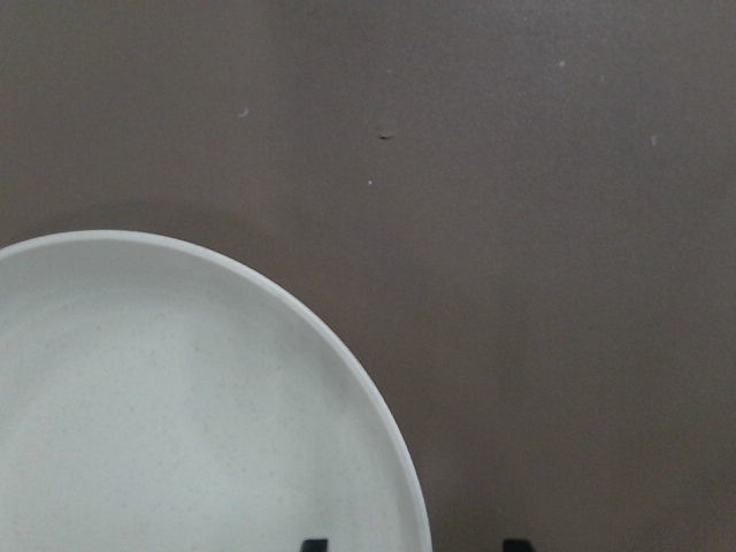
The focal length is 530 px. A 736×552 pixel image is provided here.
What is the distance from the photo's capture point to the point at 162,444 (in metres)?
0.182

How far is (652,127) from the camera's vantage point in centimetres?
16.3

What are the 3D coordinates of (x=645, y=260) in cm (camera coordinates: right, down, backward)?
(8.5, -0.4, -16.3)

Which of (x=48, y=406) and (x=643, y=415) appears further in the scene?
(x=48, y=406)

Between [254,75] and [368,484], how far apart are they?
140mm

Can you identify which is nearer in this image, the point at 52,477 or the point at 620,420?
the point at 620,420

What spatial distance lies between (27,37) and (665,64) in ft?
0.715

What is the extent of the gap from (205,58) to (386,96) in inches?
2.54

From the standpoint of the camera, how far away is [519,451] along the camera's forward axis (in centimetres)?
16.8

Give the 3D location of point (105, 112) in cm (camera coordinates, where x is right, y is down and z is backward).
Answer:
(-9.3, -5.7, -18.7)

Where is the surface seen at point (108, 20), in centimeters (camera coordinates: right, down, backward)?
(-9.2, -9.0, -18.7)

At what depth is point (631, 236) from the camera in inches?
6.43

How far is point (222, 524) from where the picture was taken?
0.180 metres

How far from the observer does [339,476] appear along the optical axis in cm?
17.3

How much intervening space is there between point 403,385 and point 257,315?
0.053 metres

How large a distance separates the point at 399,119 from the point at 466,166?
0.088 ft

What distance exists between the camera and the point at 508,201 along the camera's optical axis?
169mm

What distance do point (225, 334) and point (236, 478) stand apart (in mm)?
49

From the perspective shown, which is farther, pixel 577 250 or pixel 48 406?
pixel 48 406

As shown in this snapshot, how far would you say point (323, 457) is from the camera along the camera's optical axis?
0.174 m

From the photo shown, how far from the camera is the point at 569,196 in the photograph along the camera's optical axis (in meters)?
0.166
